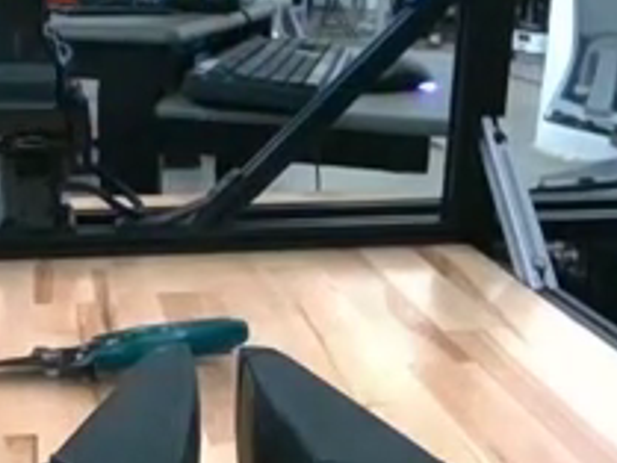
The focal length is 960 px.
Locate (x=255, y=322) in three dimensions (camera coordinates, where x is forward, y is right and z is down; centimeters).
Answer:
(59.8, -3.5, 5.7)

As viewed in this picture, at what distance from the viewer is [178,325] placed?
1.768ft

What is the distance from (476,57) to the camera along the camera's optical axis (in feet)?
2.474

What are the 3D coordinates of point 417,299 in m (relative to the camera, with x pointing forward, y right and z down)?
(0.648, 0.067, 0.044)

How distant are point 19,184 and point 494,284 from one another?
1.161 ft

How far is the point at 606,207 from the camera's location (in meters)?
0.909

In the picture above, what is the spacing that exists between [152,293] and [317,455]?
555 millimetres

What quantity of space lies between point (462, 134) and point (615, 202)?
22.7 cm

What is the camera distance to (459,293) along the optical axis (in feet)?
2.162

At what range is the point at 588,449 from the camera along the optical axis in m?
0.492

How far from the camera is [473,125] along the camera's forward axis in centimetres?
76.9

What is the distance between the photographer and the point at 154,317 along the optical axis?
59.5 centimetres

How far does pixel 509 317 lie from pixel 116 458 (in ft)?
1.879

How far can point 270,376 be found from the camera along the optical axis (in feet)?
0.317

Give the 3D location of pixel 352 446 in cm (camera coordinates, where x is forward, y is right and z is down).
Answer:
(8.1, 0.3, 1.8)

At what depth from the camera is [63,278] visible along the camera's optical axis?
63.9 cm

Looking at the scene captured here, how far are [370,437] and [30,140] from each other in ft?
2.178
